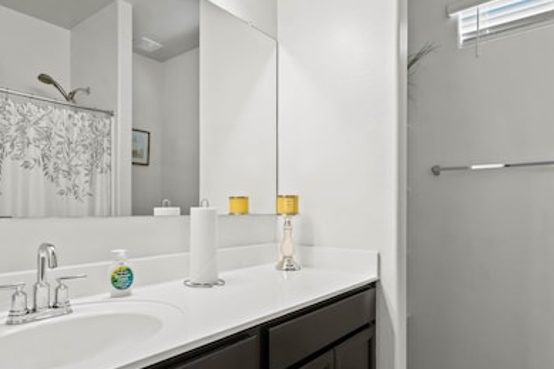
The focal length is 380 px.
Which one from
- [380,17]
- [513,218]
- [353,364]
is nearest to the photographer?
[353,364]

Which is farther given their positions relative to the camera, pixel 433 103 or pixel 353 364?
pixel 433 103

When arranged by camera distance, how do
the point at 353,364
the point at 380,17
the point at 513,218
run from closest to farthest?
1. the point at 353,364
2. the point at 380,17
3. the point at 513,218

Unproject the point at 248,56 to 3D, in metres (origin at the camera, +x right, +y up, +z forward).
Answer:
(-0.14, 0.62, 1.91)

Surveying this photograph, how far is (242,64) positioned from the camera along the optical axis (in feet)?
6.15

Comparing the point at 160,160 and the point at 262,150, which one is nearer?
the point at 160,160

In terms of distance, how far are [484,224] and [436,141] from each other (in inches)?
22.4

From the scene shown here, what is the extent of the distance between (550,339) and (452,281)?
0.54 meters

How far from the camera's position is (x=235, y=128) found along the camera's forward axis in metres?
1.82

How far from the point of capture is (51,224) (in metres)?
1.14

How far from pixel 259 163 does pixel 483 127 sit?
1.33m

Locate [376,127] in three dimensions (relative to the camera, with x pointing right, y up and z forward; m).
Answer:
(0.43, 0.24, 1.68)

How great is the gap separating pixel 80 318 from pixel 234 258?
794 millimetres

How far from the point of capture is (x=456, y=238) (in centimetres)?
230

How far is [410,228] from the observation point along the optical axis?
248cm

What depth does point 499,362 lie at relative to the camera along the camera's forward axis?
2.10 metres

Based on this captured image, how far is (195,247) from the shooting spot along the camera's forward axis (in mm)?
1370

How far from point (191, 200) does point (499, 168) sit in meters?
1.70

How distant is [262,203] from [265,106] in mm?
494

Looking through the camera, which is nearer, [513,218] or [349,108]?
[349,108]

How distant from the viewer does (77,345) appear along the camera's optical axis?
3.23ft

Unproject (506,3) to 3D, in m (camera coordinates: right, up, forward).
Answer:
(1.27, 1.00, 2.22)

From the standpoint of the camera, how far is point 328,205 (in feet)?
5.91
